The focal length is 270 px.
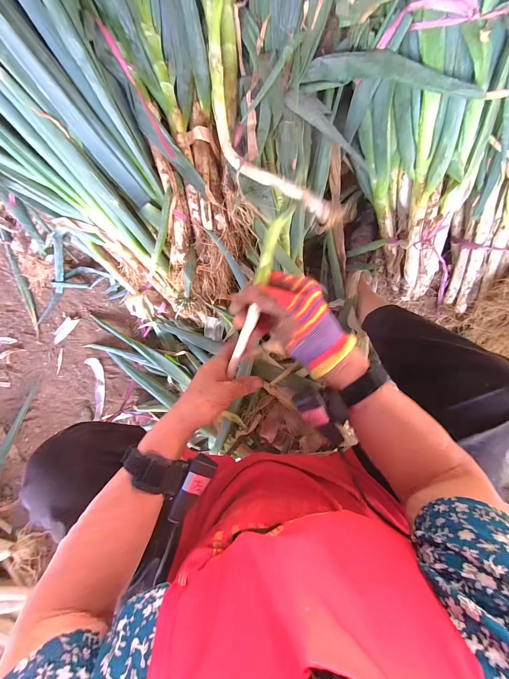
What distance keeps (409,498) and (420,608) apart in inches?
5.27

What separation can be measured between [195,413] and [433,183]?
593 millimetres

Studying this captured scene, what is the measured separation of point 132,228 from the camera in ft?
1.75

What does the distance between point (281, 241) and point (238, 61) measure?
0.30m

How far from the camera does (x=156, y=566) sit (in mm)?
310

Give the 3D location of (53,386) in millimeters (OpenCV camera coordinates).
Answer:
(-580, 134, 778)

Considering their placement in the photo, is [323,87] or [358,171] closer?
[323,87]

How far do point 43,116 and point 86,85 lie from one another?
3.29 inches

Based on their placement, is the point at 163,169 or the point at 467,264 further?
the point at 467,264

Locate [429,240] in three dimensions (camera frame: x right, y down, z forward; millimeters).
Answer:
(384, -218, 591)

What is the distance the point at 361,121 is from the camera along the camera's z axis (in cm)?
49.4

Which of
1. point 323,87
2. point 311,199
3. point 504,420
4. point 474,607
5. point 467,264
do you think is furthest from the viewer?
point 467,264

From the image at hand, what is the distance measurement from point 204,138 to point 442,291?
0.65 meters

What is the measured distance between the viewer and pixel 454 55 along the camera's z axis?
40.3 cm

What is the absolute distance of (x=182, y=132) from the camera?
1.533 feet

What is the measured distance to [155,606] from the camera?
214 mm

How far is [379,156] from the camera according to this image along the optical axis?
0.52 meters

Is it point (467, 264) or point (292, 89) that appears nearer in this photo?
point (292, 89)

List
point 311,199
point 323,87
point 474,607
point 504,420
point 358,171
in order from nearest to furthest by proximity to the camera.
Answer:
point 474,607
point 504,420
point 311,199
point 323,87
point 358,171

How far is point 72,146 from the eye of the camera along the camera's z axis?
44.6 centimetres

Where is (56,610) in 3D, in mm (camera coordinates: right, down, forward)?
(-166, 227, 225)

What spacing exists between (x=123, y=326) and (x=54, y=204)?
32.9cm

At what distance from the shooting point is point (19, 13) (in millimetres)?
365
